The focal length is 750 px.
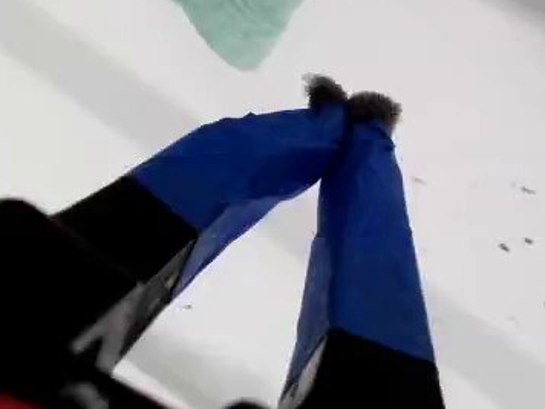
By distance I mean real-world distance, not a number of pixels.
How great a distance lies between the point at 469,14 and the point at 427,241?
0.270 ft

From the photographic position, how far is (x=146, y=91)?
10.53 inches

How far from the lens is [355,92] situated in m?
0.225

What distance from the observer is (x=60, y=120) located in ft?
0.977

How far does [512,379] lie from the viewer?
26.6 centimetres

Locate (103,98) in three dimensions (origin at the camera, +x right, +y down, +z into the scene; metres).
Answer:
(-0.062, -0.039, 0.280)

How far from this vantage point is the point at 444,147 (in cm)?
22.3

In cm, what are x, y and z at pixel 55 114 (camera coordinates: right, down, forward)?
(-8.3, -3.5, 29.7)

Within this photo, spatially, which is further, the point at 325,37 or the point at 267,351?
the point at 267,351

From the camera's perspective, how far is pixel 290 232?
27.8 centimetres

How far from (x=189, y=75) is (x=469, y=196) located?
101mm

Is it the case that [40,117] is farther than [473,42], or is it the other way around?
[40,117]

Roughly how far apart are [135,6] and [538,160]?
0.445ft

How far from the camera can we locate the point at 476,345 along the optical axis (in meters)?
0.264

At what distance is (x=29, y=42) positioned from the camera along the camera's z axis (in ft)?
0.914

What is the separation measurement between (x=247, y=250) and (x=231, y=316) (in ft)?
0.145

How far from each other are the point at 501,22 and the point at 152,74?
0.122 metres

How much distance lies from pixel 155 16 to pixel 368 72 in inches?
2.92

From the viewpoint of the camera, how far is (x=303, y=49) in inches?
8.88

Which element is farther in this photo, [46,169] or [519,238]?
[46,169]

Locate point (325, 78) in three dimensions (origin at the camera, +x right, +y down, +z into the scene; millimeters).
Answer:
(16, -38, 228)
